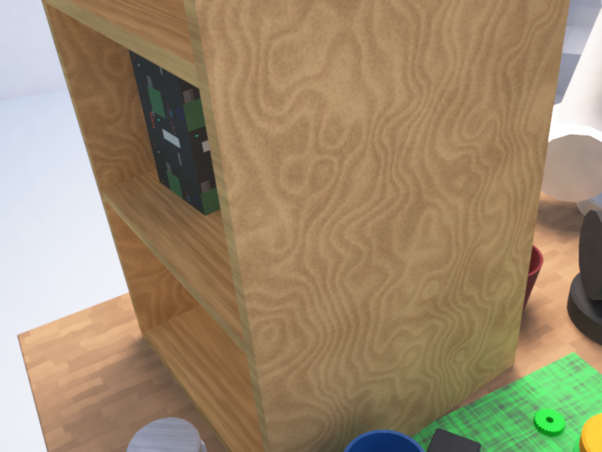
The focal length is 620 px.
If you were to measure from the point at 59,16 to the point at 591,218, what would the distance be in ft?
1.910

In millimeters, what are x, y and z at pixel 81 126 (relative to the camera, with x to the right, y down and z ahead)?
(-215, -97, 609)

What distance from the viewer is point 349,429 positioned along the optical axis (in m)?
0.542

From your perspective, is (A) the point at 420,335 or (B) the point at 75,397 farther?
(B) the point at 75,397

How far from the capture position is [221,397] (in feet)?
2.168

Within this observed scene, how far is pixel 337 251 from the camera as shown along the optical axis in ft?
1.430

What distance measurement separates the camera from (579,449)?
1.491 feet

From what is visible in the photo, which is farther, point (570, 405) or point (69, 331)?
point (69, 331)

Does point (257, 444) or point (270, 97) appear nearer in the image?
point (270, 97)

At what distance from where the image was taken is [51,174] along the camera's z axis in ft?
9.090

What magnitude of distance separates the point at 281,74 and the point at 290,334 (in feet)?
0.619

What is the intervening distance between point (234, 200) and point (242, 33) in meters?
0.095

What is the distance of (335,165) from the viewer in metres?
0.400

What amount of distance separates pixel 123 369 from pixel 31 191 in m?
2.164

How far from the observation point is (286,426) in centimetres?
48.7

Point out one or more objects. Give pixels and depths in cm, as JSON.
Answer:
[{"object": "gear", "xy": [551, 426], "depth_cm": 60.4}]

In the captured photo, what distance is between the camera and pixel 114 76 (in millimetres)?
604

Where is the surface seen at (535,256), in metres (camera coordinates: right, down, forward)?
(0.274, 0.036, 0.727)
